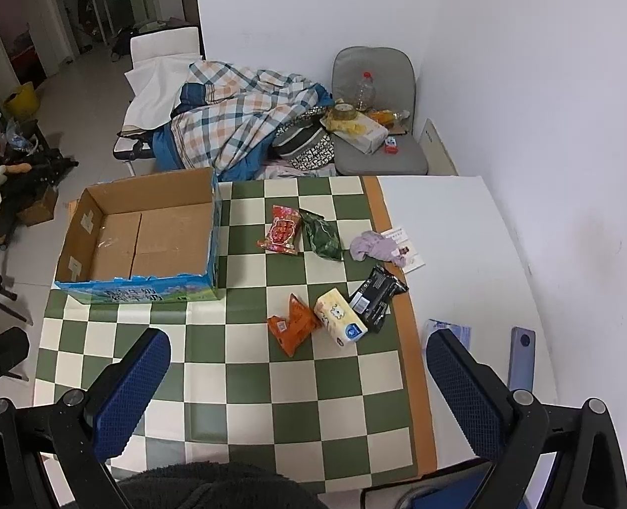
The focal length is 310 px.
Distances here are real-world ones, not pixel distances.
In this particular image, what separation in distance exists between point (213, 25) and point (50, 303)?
1.206m

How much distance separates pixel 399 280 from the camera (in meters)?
0.614

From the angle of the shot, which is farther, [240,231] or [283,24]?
[283,24]

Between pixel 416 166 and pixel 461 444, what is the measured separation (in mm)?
1075

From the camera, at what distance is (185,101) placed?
3.622 feet

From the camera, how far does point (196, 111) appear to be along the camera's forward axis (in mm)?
1107

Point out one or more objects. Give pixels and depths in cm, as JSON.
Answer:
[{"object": "phone", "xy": [521, 356], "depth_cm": 54.5}, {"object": "red snack bag", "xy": [282, 230], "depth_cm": 63.3}, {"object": "orange bag", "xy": [293, 326], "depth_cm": 52.1}, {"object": "yellow tissue pack", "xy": [340, 316], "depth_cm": 51.6}, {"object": "purple cloth", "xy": [373, 245], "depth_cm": 61.8}]

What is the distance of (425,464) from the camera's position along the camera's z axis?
44.2 cm

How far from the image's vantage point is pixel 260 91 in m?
1.187

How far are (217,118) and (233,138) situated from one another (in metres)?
0.114

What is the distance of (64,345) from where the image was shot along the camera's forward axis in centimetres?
48.9

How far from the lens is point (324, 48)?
1128mm

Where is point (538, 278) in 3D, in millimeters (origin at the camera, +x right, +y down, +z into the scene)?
(584, 67, 639)

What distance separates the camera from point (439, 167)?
3.785ft

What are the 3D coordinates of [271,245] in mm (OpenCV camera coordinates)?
(-85, -19, 621)

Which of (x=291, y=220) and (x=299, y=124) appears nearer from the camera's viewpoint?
(x=291, y=220)

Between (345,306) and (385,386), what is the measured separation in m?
0.171
